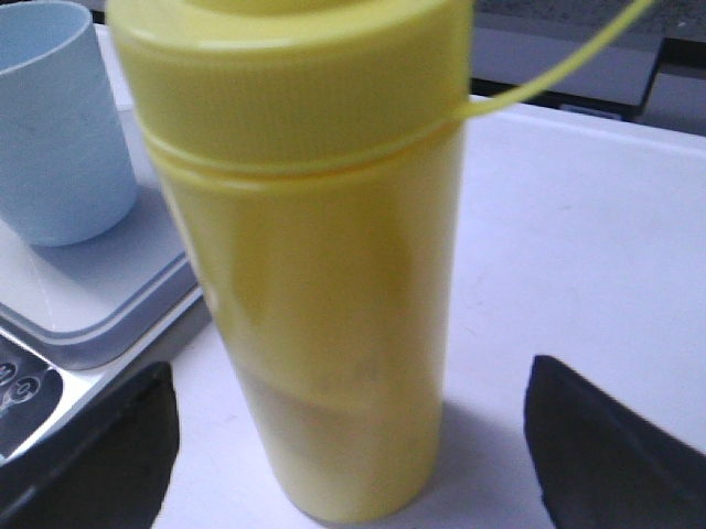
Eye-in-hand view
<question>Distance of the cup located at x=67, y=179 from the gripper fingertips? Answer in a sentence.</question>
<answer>It measures 6.5in.</answer>
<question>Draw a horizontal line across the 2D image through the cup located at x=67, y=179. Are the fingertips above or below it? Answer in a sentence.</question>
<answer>In the 2D image, the fingertips are below the cup located at x=67, y=179.</answer>
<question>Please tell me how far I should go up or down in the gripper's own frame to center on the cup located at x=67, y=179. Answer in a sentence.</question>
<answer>Go 0.8in up.</answer>
